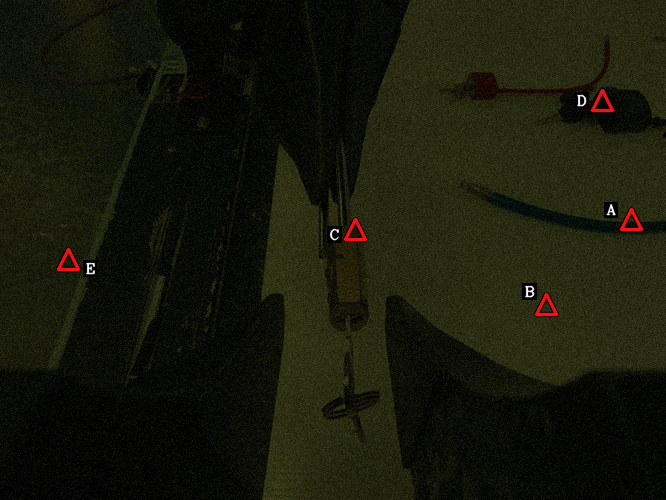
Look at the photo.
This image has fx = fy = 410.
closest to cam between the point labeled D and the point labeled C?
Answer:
point labeled C
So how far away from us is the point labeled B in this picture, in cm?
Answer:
37.5
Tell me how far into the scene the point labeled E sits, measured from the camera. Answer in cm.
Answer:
38.8
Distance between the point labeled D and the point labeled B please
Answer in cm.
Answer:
29.0
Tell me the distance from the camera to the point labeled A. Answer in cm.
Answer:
42.6
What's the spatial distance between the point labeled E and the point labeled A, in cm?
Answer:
57.3
